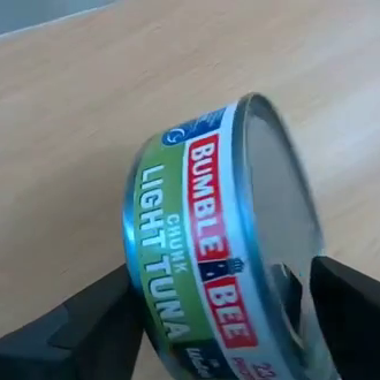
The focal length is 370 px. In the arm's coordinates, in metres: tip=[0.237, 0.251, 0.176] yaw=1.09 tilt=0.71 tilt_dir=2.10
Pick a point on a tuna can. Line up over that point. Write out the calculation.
Tuna can: at (227, 236)
Where the gripper would land: (235, 276)
Offset right in the picture: about -0.018 m
Offset up in the picture: about 0.006 m
Picture right, in the arm's axes = (cos(yaw), sin(yaw)) = (cos(1.09), sin(1.09)) = (0.462, 0.887)
Picture up, in the arm's axes = (-sin(yaw), cos(yaw)) = (-0.887, 0.462)
Move = offset right * picture right + offset up * picture up = -0.018 * (0.462, 0.887) + 0.006 * (-0.887, 0.462) = (-0.014, -0.013) m
Target = tip + move = (0.237, 0.251) + (-0.014, -0.013) = (0.223, 0.238) m
Distance to move = sqrt((-0.014)^2 + (-0.013)^2) = 0.019 m
Lined up before the move (within 0.02 m)? 0.019 < 0.02, so yes
